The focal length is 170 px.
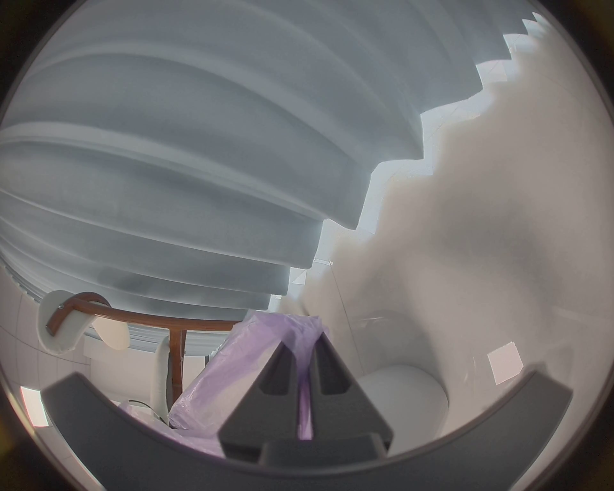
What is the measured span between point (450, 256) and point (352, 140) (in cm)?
28.8

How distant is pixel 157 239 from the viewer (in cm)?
28.4

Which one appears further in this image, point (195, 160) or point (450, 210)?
point (450, 210)

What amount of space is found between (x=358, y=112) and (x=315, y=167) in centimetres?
12.7

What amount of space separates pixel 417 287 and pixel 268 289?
1.505 feet

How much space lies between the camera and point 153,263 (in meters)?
0.363

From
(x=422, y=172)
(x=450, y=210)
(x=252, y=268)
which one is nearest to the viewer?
(x=450, y=210)

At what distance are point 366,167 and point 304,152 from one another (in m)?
0.165

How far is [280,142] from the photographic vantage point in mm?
252

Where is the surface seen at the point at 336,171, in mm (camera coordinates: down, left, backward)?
(-154, -63, -320)

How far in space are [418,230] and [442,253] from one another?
0.067 meters

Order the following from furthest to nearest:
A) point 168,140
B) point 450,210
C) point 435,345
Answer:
point 450,210, point 435,345, point 168,140

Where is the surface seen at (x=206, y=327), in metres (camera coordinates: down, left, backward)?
(0.196, 0.241, -0.341)

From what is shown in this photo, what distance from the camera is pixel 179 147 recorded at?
168mm

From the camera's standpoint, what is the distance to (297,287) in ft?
1.956

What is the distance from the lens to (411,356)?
240 mm

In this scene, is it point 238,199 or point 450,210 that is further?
point 238,199

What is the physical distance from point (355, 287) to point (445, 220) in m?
0.250

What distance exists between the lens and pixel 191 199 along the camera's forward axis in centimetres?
30.1

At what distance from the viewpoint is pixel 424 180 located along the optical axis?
0.289 metres

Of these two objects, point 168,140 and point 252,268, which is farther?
point 252,268

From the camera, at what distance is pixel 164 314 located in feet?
1.705

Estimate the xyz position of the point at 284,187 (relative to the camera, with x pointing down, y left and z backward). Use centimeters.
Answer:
(-9.7, 3.6, -26.4)
